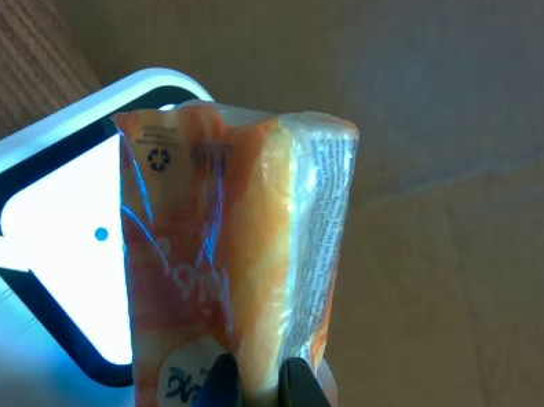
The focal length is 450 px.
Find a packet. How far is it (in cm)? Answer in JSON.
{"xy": [237, 172], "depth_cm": 7.2}
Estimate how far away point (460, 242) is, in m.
0.211
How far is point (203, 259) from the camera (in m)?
0.087
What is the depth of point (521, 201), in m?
0.192
